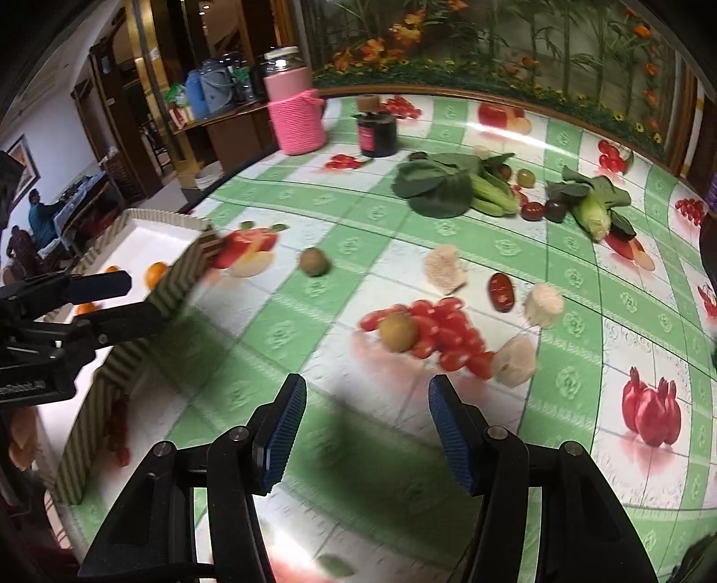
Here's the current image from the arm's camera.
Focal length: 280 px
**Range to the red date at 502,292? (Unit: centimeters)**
About 17.0 centimeters

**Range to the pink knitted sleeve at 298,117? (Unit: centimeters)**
About 33.1 centimeters

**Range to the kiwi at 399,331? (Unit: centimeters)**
About 15.7 centimeters

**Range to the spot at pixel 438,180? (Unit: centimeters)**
About 23.9 centimeters

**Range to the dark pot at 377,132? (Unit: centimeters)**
About 31.4 centimeters

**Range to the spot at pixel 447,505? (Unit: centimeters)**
About 11.2 centimeters

